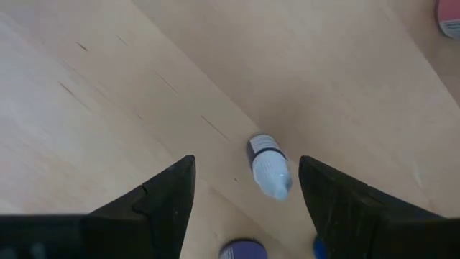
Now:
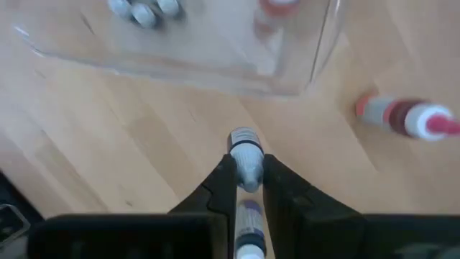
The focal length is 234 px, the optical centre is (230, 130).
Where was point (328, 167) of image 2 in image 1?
[381, 144]
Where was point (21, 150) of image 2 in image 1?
out of view
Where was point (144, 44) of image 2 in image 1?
out of view
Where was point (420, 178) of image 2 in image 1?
out of view
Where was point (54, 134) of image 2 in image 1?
out of view
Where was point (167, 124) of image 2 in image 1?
[21, 122]
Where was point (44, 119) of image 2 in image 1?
out of view
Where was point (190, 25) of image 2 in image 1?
out of view
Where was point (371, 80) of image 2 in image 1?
out of view
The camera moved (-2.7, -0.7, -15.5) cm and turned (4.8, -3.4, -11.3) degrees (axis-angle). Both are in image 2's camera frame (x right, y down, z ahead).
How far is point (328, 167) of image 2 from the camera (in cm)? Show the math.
In image 1: (381, 144)
Lens distortion: small
Without the rotation = (381, 144) rotated by (-4.8, 3.4, 11.3) degrees = (396, 197)
Shift in x = 396 - 328 = 68 px
Pixels from centre = 396 - 230 = 166 px
Depth = (focal length * move right - pixels from centre * move ahead) / shift = (234 * (-2.7) - 166 * (-15.5)) / 68 = (-631.8 - (-2573)) / 68 = 1941.2 / 68 = 28.5 cm
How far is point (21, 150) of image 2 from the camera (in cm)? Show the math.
In image 1: out of view, so can't triangulate
Depth ~ 30.9 cm
